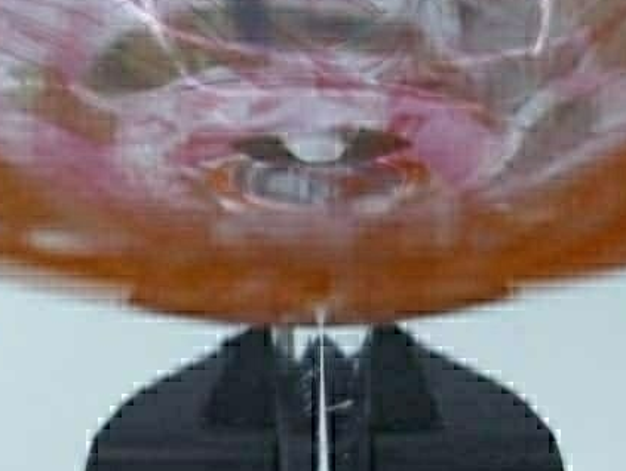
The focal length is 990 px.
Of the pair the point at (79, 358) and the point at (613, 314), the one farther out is the point at (613, 314).
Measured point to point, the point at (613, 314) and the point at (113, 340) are 414 mm apart.
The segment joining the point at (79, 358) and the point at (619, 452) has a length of 389 mm.
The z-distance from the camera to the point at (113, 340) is 739 mm.
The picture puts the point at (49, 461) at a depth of 621 mm.
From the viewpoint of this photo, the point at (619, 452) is 667 mm away.
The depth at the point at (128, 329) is 753 mm.
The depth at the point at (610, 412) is 707 mm.
